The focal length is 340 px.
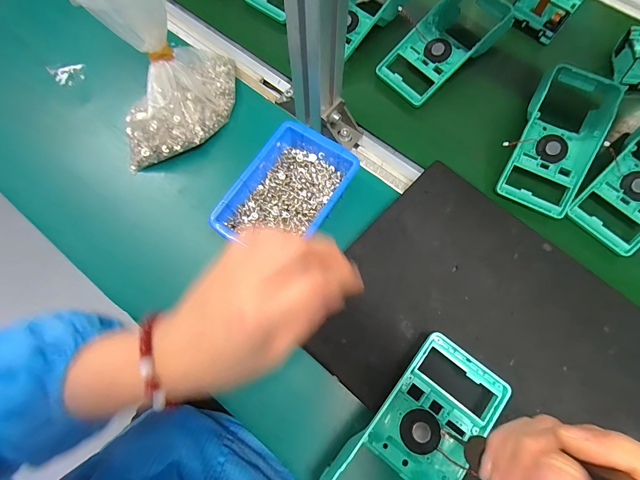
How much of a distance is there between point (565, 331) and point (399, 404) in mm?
177

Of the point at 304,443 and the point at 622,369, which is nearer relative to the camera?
the point at 622,369

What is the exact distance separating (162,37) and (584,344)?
52.0 centimetres

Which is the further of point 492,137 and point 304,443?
point 492,137

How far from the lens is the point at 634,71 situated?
1.443 ft

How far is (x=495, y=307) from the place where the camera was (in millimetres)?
331

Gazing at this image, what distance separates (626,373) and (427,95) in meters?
0.363

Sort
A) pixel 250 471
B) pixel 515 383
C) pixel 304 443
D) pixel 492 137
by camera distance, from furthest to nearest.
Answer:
1. pixel 492 137
2. pixel 304 443
3. pixel 250 471
4. pixel 515 383

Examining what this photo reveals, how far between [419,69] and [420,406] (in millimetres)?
404

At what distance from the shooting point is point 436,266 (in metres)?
0.346

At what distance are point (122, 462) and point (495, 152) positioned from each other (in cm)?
54.3

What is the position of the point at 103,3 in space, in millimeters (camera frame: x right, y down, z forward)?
(-196, -214, 305)

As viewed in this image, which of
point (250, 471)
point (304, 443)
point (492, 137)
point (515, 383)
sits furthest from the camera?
point (492, 137)

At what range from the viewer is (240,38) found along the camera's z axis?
0.590 meters

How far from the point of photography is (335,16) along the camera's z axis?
290mm

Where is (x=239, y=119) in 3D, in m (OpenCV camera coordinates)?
(-0.105, -0.157, 0.438)

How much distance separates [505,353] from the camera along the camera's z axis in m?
0.318

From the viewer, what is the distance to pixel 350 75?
0.460 meters

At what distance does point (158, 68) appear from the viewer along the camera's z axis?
0.366 meters

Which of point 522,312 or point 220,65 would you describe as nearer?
point 522,312

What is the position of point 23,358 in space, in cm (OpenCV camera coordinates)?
(-19.9, 8.0, 22.7)

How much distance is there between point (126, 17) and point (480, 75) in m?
0.426

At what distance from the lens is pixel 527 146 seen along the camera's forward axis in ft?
1.316
